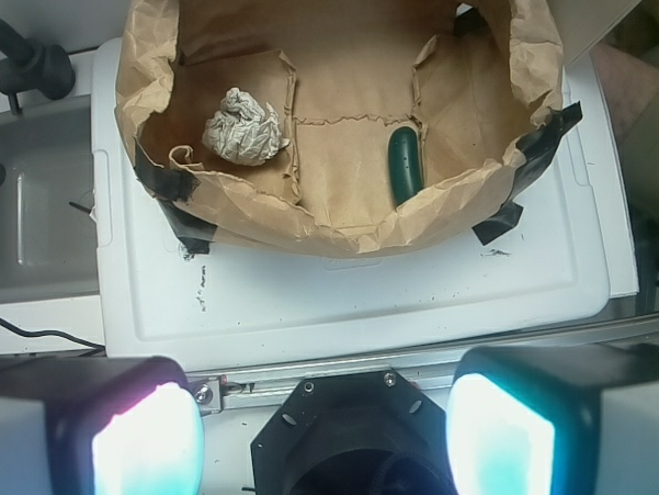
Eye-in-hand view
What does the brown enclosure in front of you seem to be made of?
paper

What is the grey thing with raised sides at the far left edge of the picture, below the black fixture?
a grey sink or basin

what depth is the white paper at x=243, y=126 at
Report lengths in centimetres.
roughly 25.4 cm

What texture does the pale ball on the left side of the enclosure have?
crumpled and wrinkled

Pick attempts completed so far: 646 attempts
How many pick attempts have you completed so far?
646 attempts

